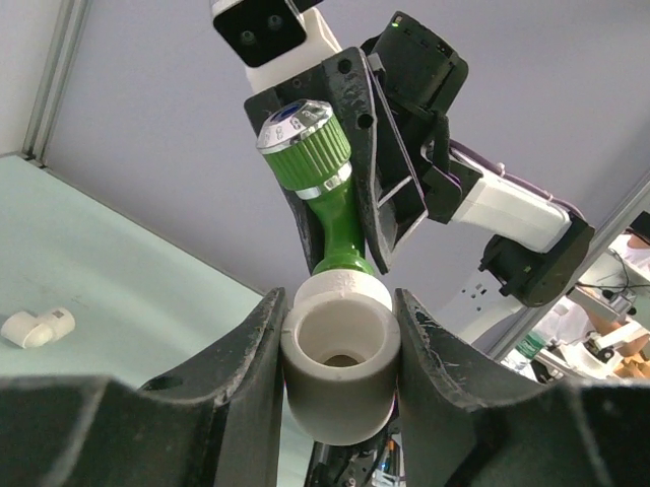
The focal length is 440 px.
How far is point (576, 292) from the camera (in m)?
1.048
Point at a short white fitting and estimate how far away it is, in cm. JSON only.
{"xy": [27, 330], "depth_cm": 50.5}
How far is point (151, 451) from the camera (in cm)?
4.6
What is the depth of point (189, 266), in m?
0.820
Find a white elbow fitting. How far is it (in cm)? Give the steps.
Position in the image: (341, 330)
Edge pixels: (340, 270), (340, 444)
Span in the image = 444 - 270 = 174 px
Physical span ~ 5.1 cm
Depth = focal length * physical span / span in the image = 440 * 5.1 / 174 = 12.9 cm
